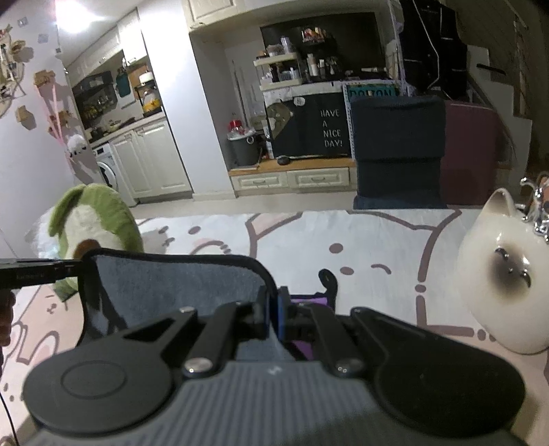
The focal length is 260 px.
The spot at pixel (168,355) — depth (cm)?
6.1cm
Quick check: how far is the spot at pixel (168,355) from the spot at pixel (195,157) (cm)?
226.1cm
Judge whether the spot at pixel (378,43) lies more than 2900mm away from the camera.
nope
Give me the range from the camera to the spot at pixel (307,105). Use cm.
170.2cm
